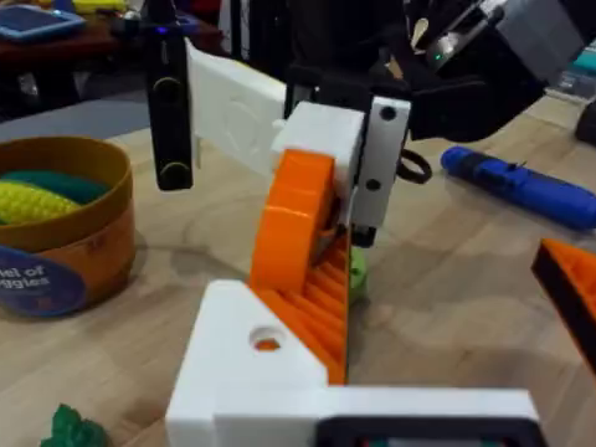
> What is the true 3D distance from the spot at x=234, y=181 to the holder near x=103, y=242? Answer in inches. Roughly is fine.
The Euclidean distance from the spot at x=234, y=181 to the holder near x=103, y=242 measures 9 in.
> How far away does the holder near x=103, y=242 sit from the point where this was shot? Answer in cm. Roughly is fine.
The holder near x=103, y=242 is at a depth of 34 cm.
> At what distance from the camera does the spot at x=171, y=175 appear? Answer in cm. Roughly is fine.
The spot at x=171, y=175 appears at a camera distance of 32 cm.
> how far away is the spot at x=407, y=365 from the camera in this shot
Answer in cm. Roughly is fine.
The spot at x=407, y=365 is at a depth of 34 cm.
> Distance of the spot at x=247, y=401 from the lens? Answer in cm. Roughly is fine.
The spot at x=247, y=401 sits 7 cm from the camera.
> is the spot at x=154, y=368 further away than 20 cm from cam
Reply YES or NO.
YES.
